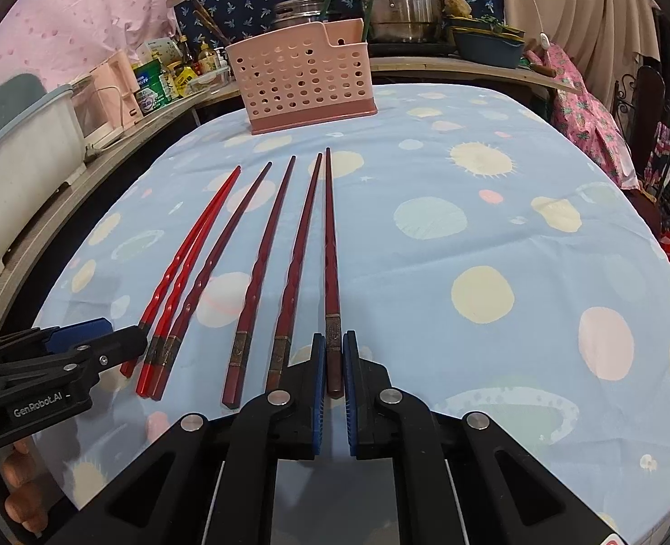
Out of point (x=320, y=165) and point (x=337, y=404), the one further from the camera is point (x=320, y=165).
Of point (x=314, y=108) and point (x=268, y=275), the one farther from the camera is point (x=314, y=108).
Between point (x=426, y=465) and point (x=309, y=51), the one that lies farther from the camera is point (x=309, y=51).
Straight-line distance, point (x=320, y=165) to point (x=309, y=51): 18.4 cm.
